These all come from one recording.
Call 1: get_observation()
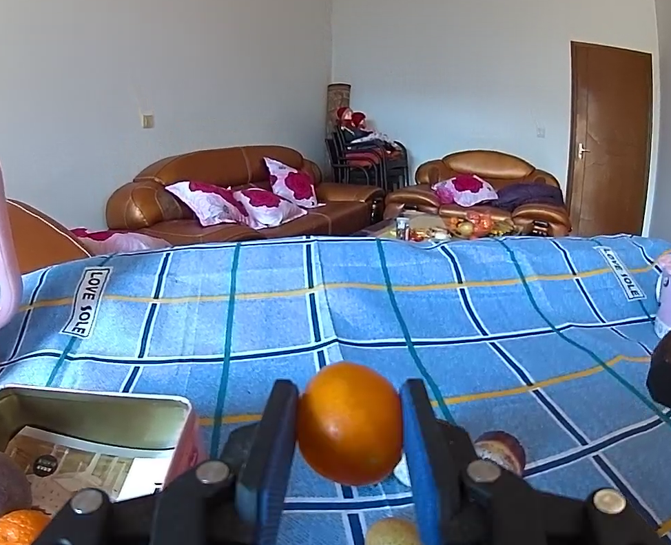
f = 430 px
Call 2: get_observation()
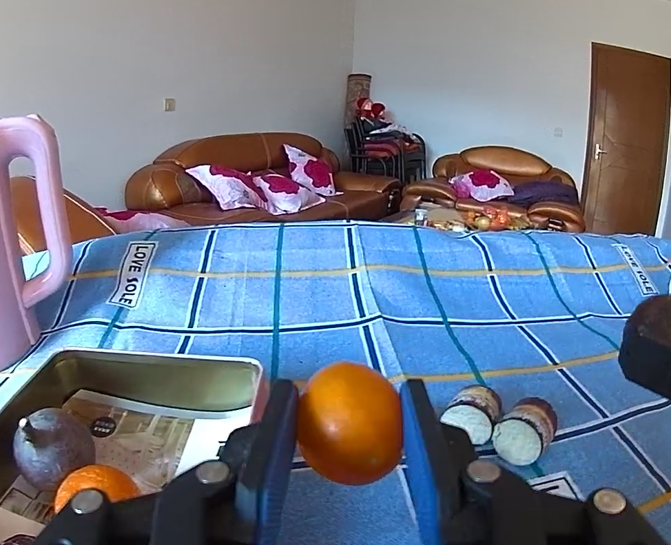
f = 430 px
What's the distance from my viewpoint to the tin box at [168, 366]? About 9.6 inches from the camera.
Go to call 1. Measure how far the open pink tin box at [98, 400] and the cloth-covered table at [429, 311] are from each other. Best guess: 11.7 inches.
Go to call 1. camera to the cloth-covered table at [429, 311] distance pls I'd estimate 15.6 inches.
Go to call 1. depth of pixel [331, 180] Pixel [331, 180] sits about 165.9 inches away.
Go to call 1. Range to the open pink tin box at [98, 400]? Somewhere near 8.4 inches.
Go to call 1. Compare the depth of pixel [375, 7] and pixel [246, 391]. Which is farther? pixel [375, 7]
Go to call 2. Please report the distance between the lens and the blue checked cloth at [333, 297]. About 15.9 inches from the camera.
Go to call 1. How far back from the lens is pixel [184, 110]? 108.5 inches, roughly.
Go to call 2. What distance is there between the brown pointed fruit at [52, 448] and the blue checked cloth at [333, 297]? About 11.3 inches, straight-line.
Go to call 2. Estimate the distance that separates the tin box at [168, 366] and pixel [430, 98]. Roughly 176.3 inches in a straight line.
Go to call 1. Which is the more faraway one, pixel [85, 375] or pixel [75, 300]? Pixel [75, 300] lies farther out.
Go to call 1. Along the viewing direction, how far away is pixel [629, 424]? Roughly 9.0 inches from the viewpoint.
